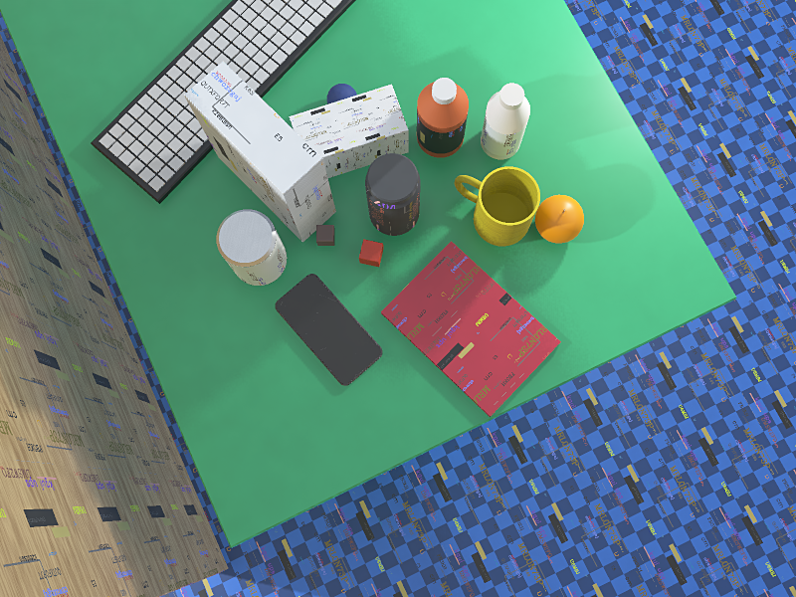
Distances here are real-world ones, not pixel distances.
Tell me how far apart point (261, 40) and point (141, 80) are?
17.9 centimetres

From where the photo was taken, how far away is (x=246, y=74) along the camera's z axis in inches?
49.89

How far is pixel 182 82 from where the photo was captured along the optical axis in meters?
1.266

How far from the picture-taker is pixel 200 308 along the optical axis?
121.3cm

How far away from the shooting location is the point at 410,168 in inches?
43.43

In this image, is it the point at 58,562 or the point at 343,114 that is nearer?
the point at 58,562

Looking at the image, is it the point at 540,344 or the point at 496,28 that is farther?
the point at 496,28

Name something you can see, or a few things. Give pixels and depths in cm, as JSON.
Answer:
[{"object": "bottle", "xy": [442, 117], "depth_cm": 114.5}, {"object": "mug", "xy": [502, 203], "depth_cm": 123.6}]

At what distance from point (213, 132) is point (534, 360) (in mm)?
498

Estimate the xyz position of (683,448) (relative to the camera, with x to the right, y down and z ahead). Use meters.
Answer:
(0.566, 0.297, 1.804)

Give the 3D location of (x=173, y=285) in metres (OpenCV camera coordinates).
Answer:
(-0.301, -0.018, 1.221)

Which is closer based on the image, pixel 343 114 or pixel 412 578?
pixel 343 114

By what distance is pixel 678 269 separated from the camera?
47.93 inches

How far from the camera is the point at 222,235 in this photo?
1.120 m

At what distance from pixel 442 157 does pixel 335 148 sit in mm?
162

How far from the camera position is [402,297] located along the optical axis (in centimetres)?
120.3

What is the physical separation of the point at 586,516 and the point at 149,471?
0.836 meters

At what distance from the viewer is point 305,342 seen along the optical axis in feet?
3.916
